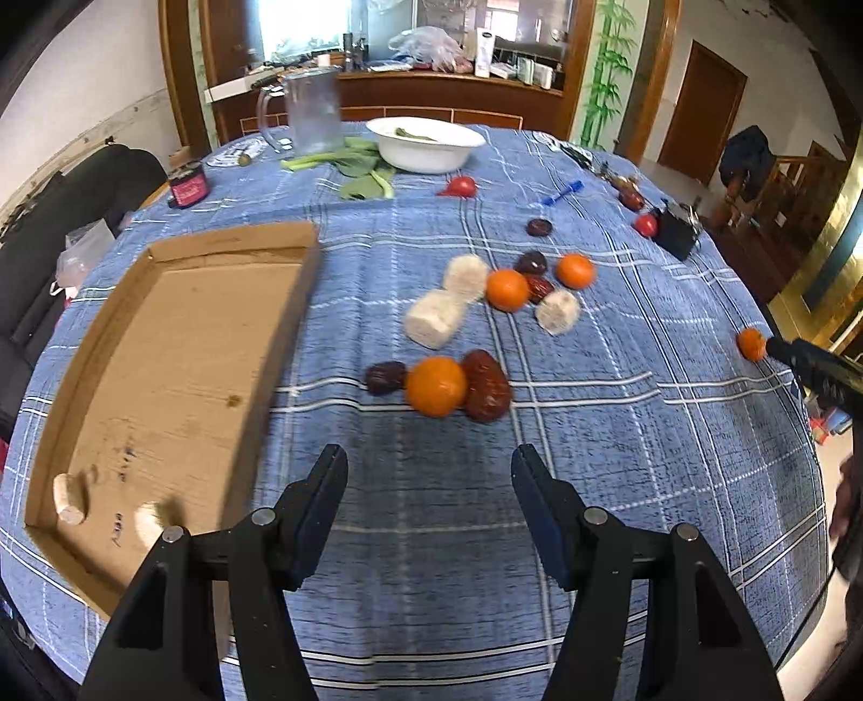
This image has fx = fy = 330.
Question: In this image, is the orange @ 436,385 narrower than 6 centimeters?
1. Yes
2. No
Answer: 1. Yes

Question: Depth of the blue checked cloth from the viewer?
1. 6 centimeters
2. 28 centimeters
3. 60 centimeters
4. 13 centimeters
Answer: 4. 13 centimeters

